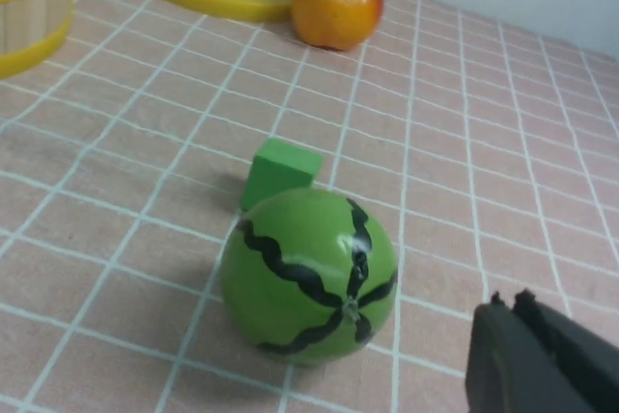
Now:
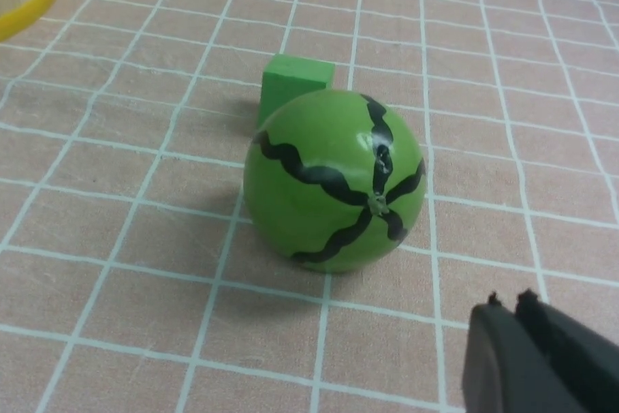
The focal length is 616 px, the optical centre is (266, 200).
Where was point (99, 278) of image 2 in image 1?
[60, 342]
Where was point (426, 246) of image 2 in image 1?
[389, 346]
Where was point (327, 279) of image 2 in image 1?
[289, 368]
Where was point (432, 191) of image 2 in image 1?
[400, 291]
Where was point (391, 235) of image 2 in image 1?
[358, 338]
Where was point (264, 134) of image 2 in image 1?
[248, 223]
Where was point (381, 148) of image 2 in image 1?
[360, 254]
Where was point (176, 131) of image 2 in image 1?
[159, 197]
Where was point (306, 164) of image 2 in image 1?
[286, 260]
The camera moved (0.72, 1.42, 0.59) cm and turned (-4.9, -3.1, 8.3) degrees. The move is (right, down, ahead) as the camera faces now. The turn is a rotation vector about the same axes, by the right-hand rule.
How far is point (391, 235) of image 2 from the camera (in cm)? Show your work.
Match in image 1: (358, 338)
Lens distortion: small
With the camera's turn undone = (358, 338) rotated by (4.9, 3.1, -8.3) degrees = (406, 268)
Shift in y = 268 - 235 = 33 px
Pixels from centre = 268 - 200 = 68 px
Depth = (focal length * move down - pixels from centre * move ahead) / shift = (616 * 1.42 - 68 * 0.59) / 33 = (874.72 - 40.12) / 33 = 834.6 / 33 = 25.3 cm
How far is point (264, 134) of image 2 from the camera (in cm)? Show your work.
Match in image 1: (248, 223)
Lens distortion: small
With the camera's turn undone = (248, 223) rotated by (4.9, 3.1, -8.3) degrees = (281, 170)
Shift in y = 170 - 134 = 36 px
Pixels from centre = 170 - 200 = -30 px
Depth = (focal length * move down - pixels from centre * move ahead) / shift = (616 * 1.42 - (-30) * 0.59) / 36 = (874.72 - (-17.7)) / 36 = 892.42 / 36 = 24.8 cm
